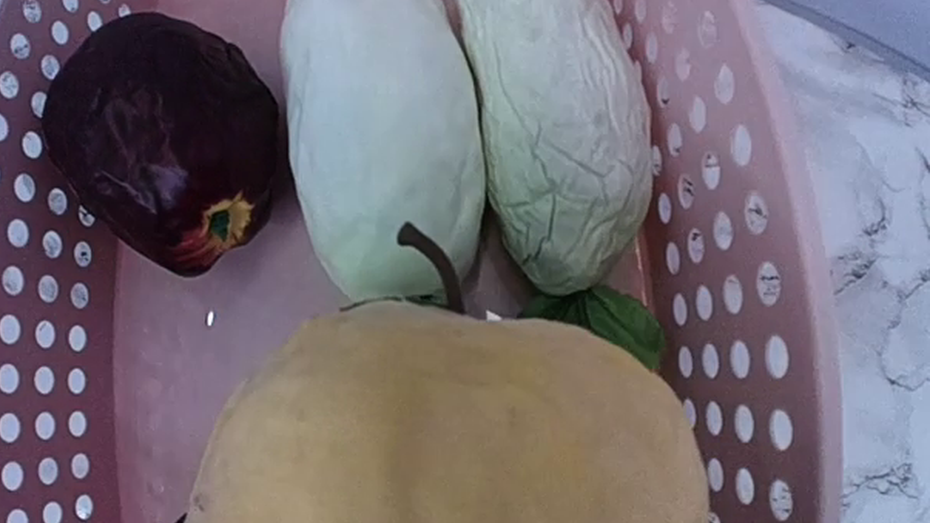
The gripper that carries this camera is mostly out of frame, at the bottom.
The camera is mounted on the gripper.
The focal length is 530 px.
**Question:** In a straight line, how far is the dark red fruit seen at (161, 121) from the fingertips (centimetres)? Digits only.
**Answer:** 11.3

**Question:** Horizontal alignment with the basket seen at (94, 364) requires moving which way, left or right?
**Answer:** left

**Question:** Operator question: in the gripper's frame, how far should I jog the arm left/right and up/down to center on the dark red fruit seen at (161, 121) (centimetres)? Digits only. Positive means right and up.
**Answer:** -6.9, 6.1

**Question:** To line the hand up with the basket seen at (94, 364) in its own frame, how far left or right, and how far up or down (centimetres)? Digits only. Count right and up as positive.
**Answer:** -11.8, -2.3

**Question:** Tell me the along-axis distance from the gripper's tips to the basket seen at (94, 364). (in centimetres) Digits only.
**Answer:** 6.5

